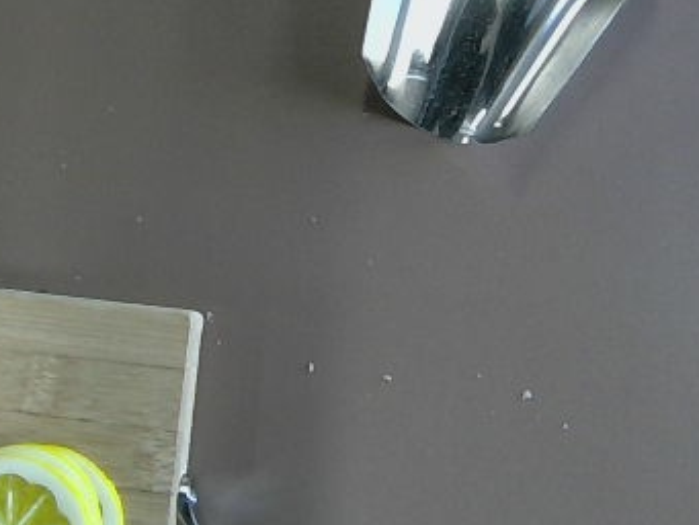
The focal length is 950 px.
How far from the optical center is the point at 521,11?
0.327m

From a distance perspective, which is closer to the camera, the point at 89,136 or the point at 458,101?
the point at 458,101

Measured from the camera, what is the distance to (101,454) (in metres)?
0.345

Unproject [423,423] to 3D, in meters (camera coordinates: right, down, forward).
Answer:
(0.027, 0.059, 0.353)

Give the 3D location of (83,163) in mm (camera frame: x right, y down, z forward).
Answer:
(-102, -38, 363)

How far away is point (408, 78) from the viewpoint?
1.105 feet

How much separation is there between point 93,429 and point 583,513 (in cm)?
17.9

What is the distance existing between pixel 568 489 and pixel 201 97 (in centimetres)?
19.9

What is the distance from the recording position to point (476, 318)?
1.153ft

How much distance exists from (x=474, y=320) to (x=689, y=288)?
0.260 ft

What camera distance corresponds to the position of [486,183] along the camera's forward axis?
35.1 centimetres

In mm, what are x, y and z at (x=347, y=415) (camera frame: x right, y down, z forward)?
(-1, 56, 355)

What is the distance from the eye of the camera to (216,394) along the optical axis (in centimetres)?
35.9

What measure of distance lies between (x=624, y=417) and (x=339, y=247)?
121mm

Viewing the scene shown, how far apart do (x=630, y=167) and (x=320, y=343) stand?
13.2 cm

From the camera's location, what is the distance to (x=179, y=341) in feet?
1.131

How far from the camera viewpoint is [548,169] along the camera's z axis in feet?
1.147

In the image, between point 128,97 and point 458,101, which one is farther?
point 128,97

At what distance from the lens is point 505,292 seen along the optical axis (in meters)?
0.351

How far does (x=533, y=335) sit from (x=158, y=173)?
15.3cm
